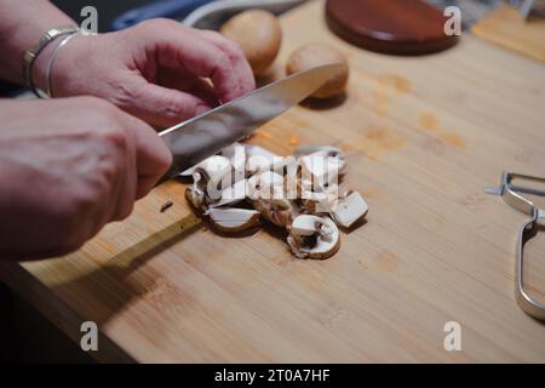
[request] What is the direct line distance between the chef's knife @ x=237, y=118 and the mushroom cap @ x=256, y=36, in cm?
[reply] 14.4
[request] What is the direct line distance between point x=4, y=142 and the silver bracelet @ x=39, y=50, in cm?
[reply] 20.7
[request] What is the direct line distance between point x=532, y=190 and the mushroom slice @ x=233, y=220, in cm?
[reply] 26.4
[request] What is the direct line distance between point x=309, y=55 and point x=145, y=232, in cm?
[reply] 24.8
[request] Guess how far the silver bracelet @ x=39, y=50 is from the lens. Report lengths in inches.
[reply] 29.0
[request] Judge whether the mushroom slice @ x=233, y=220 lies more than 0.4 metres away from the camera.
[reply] yes
